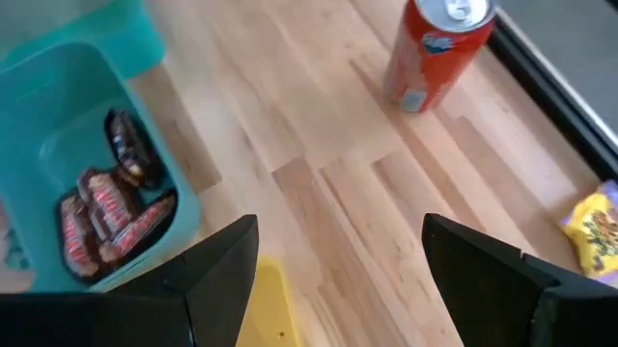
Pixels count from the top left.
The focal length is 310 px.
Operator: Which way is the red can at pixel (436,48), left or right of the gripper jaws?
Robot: It's right for the red can at pixel (436,48).
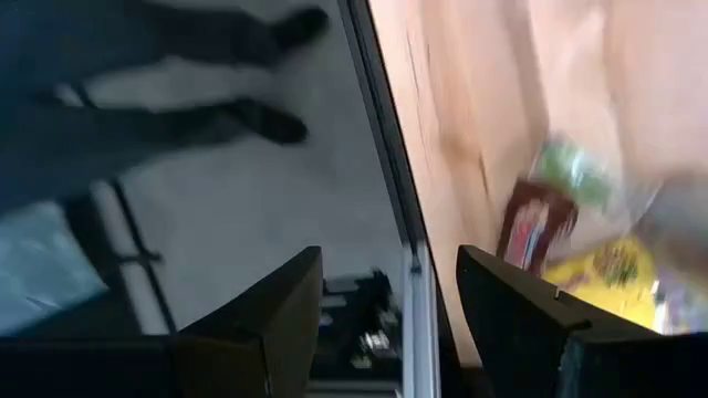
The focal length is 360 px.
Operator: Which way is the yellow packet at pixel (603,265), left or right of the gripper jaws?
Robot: It's right for the yellow packet at pixel (603,265).
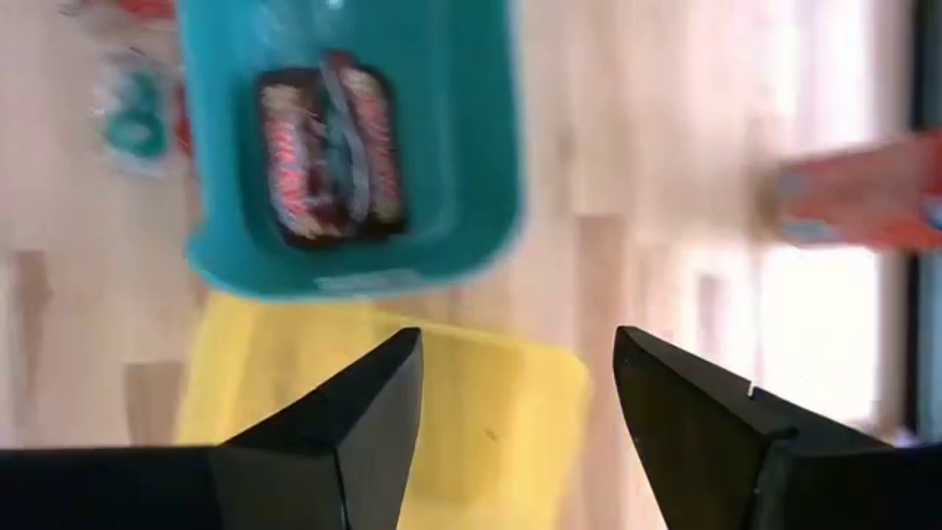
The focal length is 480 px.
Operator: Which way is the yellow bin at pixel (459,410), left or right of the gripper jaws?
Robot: It's left for the yellow bin at pixel (459,410).
